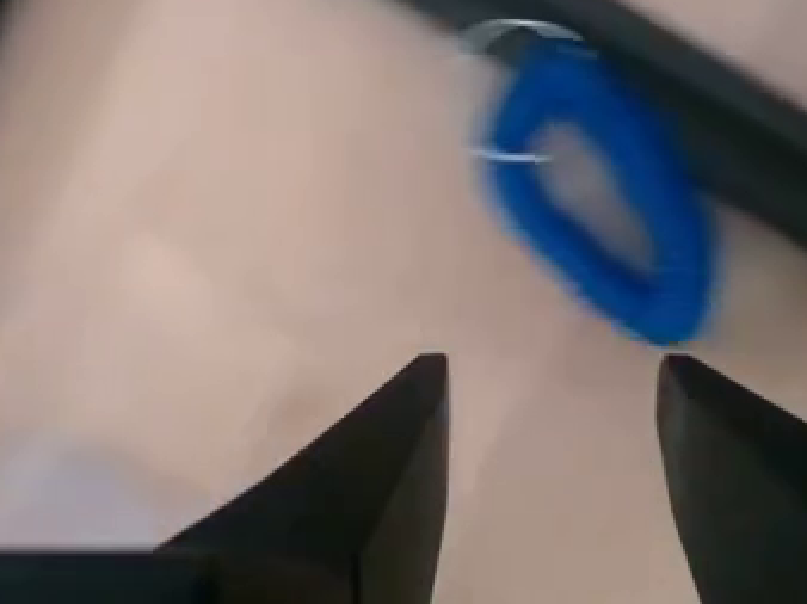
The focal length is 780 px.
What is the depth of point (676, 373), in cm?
10.3
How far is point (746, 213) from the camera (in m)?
0.133
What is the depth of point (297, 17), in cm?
15.6
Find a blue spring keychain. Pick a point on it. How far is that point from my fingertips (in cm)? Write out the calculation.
Where the fingertips would meet: pixel (573, 390), depth: about 10.9 cm
Blue spring keychain: pixel (569, 89), depth: about 12.9 cm
Ahead = object depth - fingertip depth = 12.9 - 10.9 = 2.0 cm
Right of the fingertips: about 0.1 cm
Down from the fingertips: about -4.6 cm
Straight-line distance = sqrt(ahead^2 + right^2 + down^2) = sqrt(2.0^2 + 0.1^2 + (-4.6)^2) = 5.0 cm
